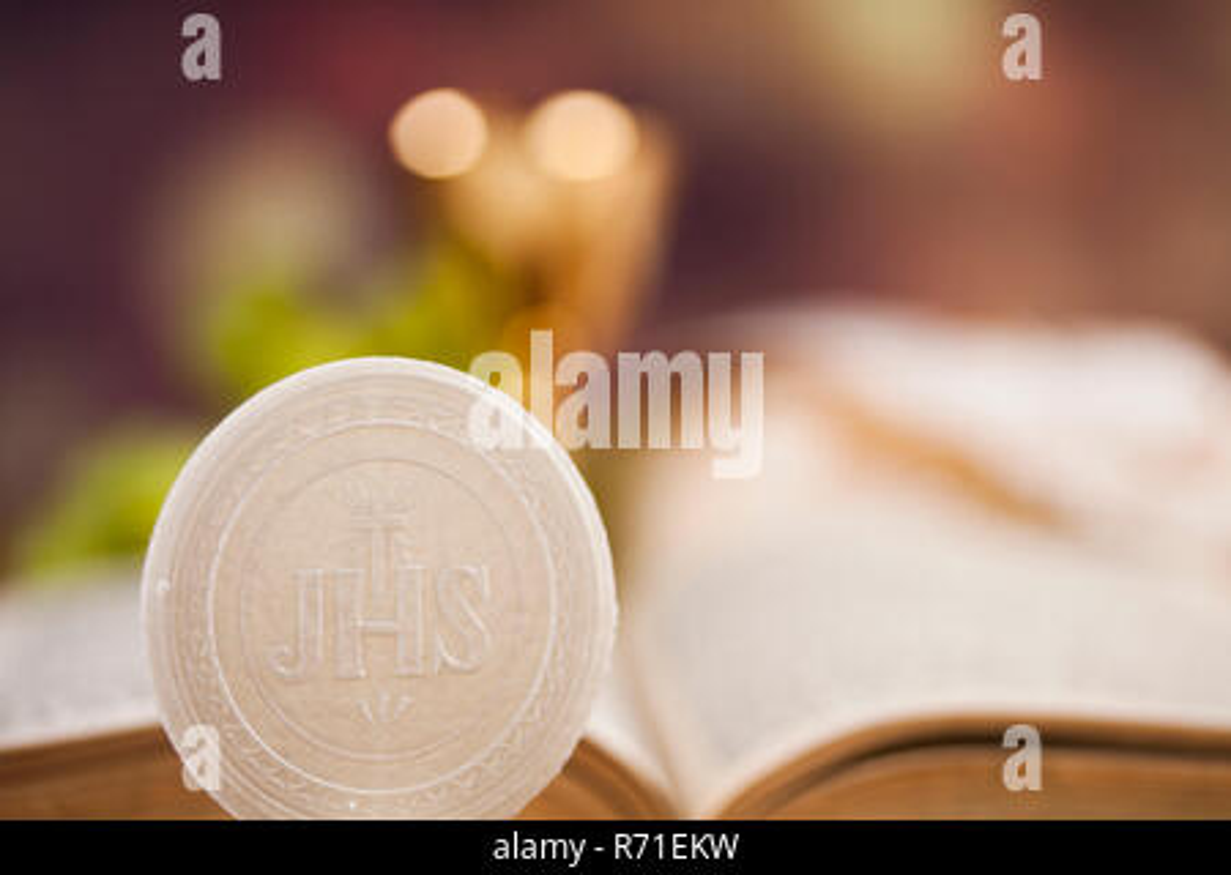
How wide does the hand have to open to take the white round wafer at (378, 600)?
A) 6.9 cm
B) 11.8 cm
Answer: A
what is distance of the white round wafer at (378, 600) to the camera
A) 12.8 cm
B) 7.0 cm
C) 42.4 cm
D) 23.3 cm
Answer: D
